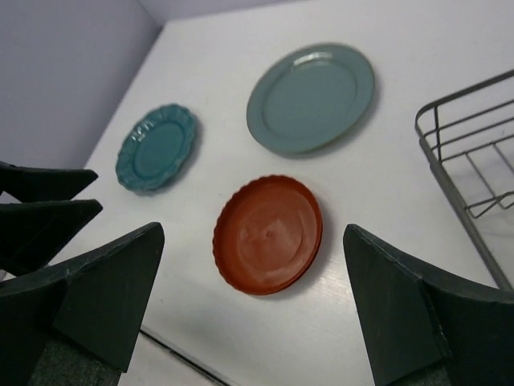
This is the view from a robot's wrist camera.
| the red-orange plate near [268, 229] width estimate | 174 mm |
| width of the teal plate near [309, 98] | 218 mm |
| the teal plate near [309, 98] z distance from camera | 531 mm |
